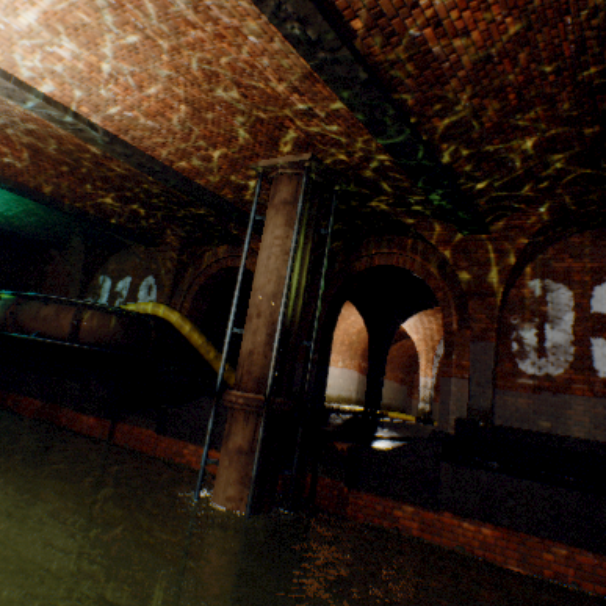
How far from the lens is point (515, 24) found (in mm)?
4975

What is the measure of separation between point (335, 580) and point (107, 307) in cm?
811

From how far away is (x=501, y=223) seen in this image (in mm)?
9769

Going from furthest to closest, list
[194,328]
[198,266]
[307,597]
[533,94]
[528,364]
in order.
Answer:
1. [198,266]
2. [194,328]
3. [528,364]
4. [307,597]
5. [533,94]

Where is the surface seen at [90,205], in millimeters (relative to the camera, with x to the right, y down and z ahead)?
(-5733, -2702, 13208)

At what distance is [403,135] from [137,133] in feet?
15.4

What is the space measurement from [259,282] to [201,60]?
12.9 feet

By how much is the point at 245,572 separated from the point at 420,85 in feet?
24.4

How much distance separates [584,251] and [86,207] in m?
12.1

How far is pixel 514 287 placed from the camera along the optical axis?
1067 cm

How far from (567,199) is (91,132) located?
8421mm

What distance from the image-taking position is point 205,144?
8822mm

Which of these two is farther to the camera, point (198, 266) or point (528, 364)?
point (198, 266)

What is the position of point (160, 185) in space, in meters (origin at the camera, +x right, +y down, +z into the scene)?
(-3.29, -2.78, 11.24)

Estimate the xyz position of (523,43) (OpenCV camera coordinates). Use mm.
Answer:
(2473, -2931, 5236)

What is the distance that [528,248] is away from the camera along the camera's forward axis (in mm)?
10078

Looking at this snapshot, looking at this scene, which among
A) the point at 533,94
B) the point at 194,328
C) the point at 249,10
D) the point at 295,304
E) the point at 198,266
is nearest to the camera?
the point at 249,10

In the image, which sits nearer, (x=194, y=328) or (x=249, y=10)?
(x=249, y=10)

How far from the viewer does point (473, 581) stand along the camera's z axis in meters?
8.04

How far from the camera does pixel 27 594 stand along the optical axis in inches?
495

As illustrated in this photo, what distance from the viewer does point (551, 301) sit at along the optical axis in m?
10.2

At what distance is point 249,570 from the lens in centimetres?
824

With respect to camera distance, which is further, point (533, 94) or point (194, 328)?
point (194, 328)
